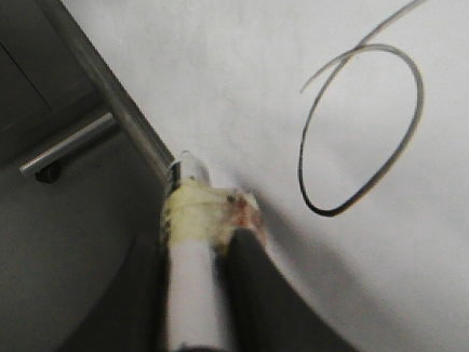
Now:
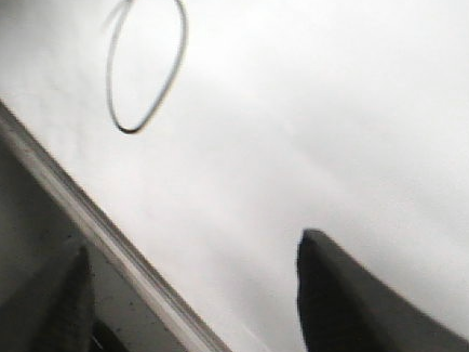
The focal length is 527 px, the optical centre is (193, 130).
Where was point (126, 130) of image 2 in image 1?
[320, 210]
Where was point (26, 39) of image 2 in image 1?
[204, 88]
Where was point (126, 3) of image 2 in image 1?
[339, 63]
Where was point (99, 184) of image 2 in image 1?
hidden
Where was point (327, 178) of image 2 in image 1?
out of view
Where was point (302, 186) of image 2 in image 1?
out of view
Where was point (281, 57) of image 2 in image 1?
out of view
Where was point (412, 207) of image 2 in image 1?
out of view
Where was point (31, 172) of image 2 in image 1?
hidden
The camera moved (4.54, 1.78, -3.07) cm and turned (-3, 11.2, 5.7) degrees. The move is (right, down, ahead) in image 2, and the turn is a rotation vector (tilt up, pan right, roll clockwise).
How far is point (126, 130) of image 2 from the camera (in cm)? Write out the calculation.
Same point in image 1: (320, 210)
Lens distortion: small
With the camera's turn undone = (320, 210) rotated by (3, -11.2, -5.7) degrees = (220, 173)
Shift in x = 220 - 126 = 94 px
Pixels from centre = 220 - 193 = 27 px
Depth = (focal length * move right - pixels from centre * move ahead) / shift = (527 * 4.54 - 27 * (-3.07)) / 94 = (2392.58 - (-82.89)) / 94 = 2475.47 / 94 = 26.3 cm
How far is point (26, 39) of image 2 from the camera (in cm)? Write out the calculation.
Same point in image 1: (204, 88)
Lens distortion: small
With the camera's turn undone = (204, 88) rotated by (3, -11.2, -5.7) degrees = (94, 63)
Shift in x = 94 - 26 = 68 px
Pixels from centre = 94 - 193 = -99 px
Depth = (focal length * move right - pixels from centre * move ahead) / shift = (527 * 4.54 - (-99) * (-3.07)) / 68 = (2392.58 - 303.93) / 68 = 2088.65 / 68 = 30.7 cm
